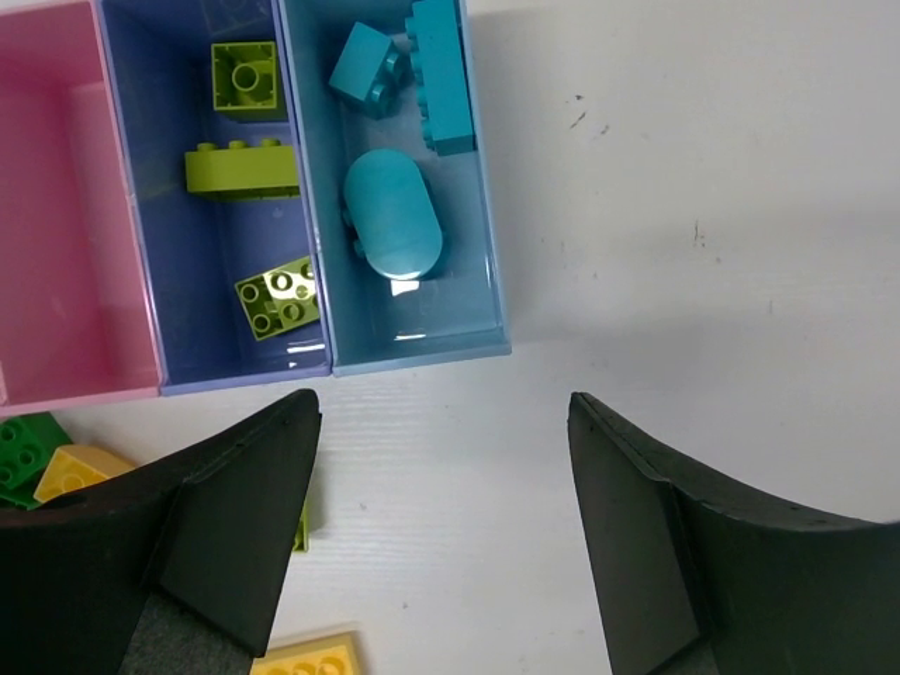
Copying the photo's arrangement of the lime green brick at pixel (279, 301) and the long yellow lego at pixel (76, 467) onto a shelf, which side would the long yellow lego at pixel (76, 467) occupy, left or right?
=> Left.
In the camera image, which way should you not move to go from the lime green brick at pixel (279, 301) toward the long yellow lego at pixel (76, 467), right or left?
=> Right.
